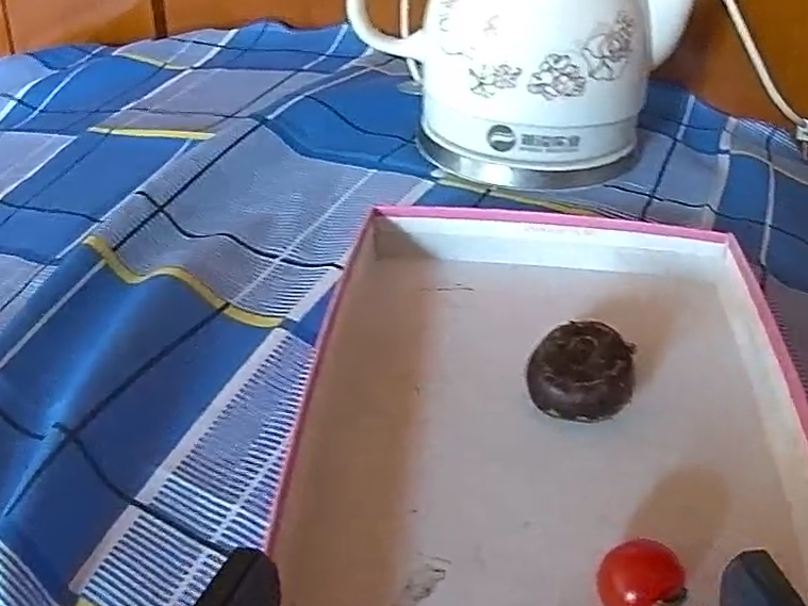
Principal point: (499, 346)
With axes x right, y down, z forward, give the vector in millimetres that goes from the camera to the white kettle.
(22, -188, 337)
